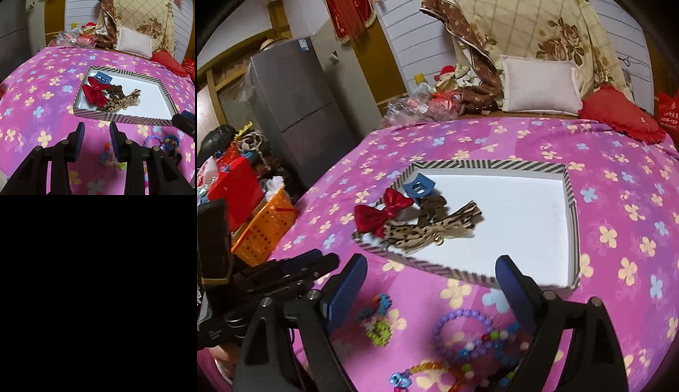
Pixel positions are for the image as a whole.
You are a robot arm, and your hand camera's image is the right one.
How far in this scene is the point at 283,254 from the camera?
38.6 cm

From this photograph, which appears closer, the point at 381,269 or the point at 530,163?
the point at 381,269

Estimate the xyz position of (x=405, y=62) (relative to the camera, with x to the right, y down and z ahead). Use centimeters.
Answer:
(-16.6, -100.5, 100.2)

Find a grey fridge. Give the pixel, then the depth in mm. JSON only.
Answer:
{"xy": [296, 106], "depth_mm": 905}

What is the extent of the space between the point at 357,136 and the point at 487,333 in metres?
1.926

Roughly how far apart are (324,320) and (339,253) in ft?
0.975

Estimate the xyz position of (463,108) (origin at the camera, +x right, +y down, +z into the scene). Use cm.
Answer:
(17.4, -50.3, 84.0)

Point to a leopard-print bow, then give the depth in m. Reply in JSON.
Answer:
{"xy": [435, 232], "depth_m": 0.273}

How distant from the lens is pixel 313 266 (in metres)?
0.150

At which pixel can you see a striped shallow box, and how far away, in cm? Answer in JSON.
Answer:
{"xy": [438, 268], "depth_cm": 21.1}

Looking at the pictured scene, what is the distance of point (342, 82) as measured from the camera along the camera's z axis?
1.325m

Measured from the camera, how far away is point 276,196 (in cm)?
42.9

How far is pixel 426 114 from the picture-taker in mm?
879

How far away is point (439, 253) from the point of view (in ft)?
0.851

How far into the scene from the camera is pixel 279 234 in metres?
0.452

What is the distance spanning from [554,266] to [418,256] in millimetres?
191

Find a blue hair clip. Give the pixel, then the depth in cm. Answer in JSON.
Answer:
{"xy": [418, 187], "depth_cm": 36.9}

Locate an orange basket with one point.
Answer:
(263, 229)

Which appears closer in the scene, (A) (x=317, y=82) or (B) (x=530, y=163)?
(B) (x=530, y=163)

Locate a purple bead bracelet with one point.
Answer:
(462, 332)

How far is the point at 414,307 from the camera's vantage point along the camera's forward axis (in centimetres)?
20.9

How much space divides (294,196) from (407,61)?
1263mm
